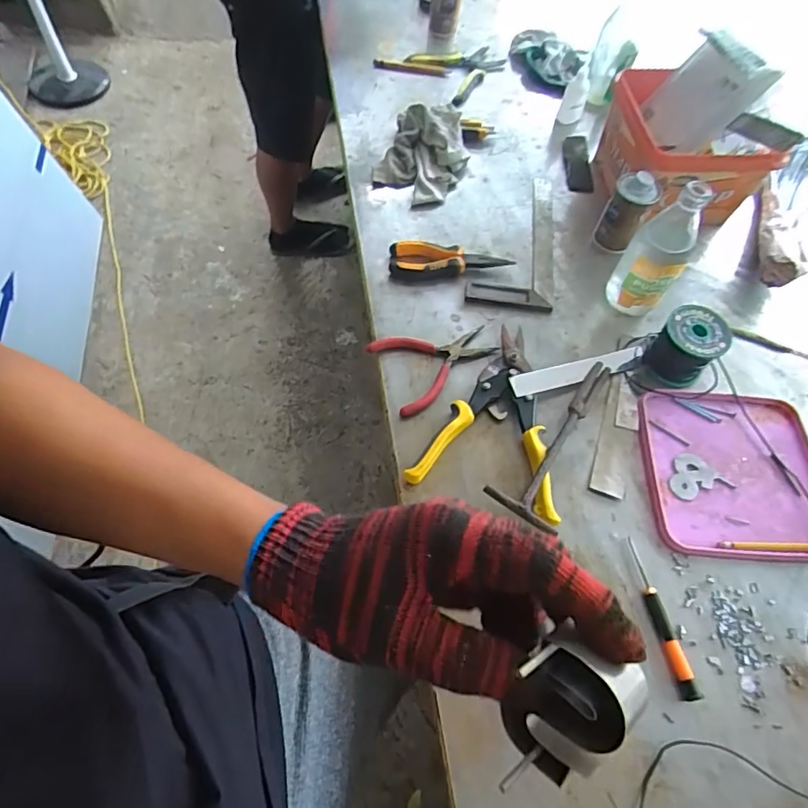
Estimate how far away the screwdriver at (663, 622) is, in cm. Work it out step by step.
Edges: (628, 537), (693, 701)
Actual size across the view ~ 16.4 cm
Size in the image = sqrt((693 - 628)**2 + (701 - 537)**2) = 176 px
Focal length ~ 530 px
Distance from the camera = focal length * actual size / size in the image = 530 * 16.4 / 176 = 49.4 cm
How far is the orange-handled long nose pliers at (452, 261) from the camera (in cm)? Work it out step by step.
Edges: (389, 261), (514, 261)
Actual size across the view ~ 16.3 cm
Size in the image = 514 - 389 = 125 px
Distance from the camera = focal length * actual size / size in the image = 530 * 16.3 / 125 = 69.1 cm
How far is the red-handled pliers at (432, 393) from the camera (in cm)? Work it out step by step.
Edges: (366, 349), (498, 347)
Actual size across the view ~ 15.6 cm
Size in the image = sqrt((498 - 366)**2 + (349 - 347)**2) = 132 px
Distance from the camera = focal length * actual size / size in the image = 530 * 15.6 / 132 = 62.6 cm
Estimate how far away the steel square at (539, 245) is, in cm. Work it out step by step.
Edges: (535, 178), (535, 312)
Actual size across the view ~ 18.4 cm
Size in the image = 312 - 178 = 134 px
Distance from the camera = focal length * actual size / size in the image = 530 * 18.4 / 134 = 72.8 cm
